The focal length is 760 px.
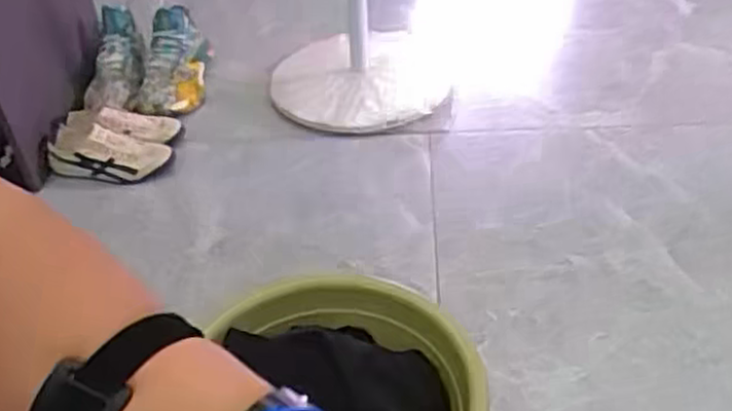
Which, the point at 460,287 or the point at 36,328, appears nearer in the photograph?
the point at 36,328

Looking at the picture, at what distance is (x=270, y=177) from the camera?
1.452 metres

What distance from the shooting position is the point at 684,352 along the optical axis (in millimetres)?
1075

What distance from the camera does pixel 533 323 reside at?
1139 millimetres

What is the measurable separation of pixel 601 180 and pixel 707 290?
26.9cm

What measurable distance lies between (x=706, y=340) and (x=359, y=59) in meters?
0.911

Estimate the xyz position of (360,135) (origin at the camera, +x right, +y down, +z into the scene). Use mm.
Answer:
(-12, -136, 1497)

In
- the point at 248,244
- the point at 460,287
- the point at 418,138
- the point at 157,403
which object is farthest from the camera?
the point at 418,138

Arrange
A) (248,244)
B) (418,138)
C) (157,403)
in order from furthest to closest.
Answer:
(418,138)
(248,244)
(157,403)

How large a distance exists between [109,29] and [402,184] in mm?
715

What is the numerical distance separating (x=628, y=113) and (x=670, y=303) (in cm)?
49.3

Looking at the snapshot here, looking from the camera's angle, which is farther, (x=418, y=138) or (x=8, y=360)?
(x=418, y=138)

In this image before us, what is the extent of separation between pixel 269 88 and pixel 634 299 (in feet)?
2.765

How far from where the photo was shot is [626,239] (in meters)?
1.250

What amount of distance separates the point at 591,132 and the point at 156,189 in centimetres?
83.3

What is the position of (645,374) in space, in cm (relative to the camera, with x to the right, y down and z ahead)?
(38.6, 23.5, 105.4)

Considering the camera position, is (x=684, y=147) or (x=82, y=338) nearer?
(x=82, y=338)

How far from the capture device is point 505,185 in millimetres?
1371

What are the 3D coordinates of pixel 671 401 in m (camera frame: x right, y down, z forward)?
(0.409, 0.263, 1.018)

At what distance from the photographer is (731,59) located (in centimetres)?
157.1

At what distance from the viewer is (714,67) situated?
1.571m

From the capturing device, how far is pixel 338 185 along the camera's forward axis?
1.420 metres

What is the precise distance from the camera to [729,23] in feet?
5.591
